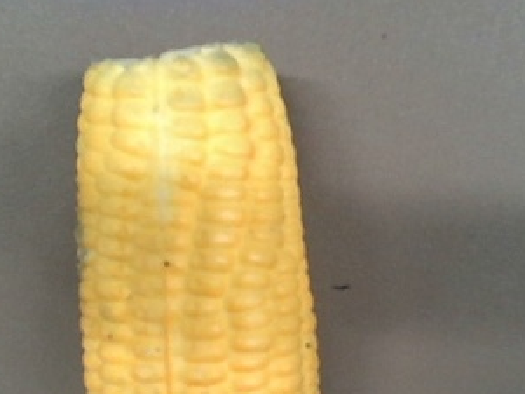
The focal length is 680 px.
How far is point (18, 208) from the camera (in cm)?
15.5
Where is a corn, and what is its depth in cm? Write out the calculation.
Location: (199, 349)
Edges: (86, 378), (316, 363)
Size in pixels = sqrt((316 - 86)^2 + (378 - 363)^2) = 230 px
Physical size: about 4.2 cm
Distance from the camera = focal length * physical size / size in pixels = 680 * 4.2 / 230 = 12.4 cm
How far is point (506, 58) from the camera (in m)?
0.149
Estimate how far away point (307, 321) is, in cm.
12.6
